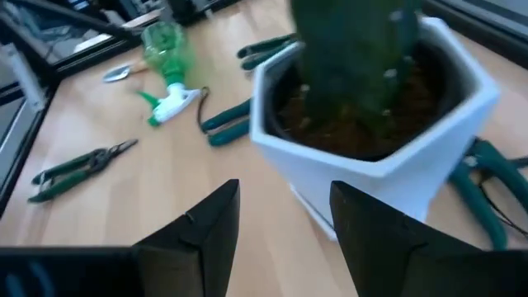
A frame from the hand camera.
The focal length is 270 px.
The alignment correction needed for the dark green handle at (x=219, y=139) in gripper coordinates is 0.068 m left and 0.060 m down.
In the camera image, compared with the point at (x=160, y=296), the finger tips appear higher.
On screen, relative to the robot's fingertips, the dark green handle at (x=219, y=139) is higher.
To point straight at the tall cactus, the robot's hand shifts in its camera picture up.
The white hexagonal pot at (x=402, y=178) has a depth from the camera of 0.135 m.
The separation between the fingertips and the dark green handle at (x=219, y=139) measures 0.253 m.
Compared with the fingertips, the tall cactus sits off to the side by 0.030 m right.
